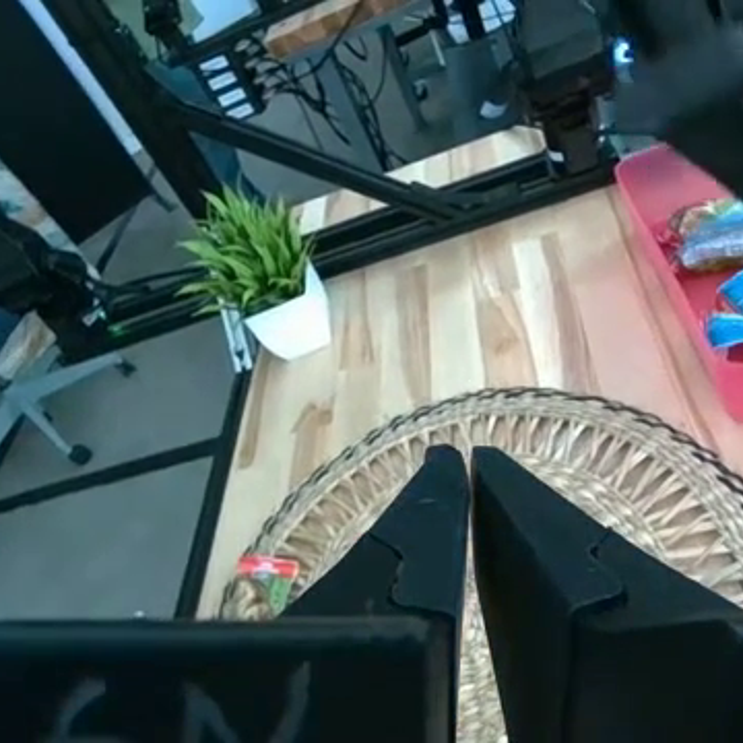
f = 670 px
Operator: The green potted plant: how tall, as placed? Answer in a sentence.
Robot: It stands 0.151 m high.
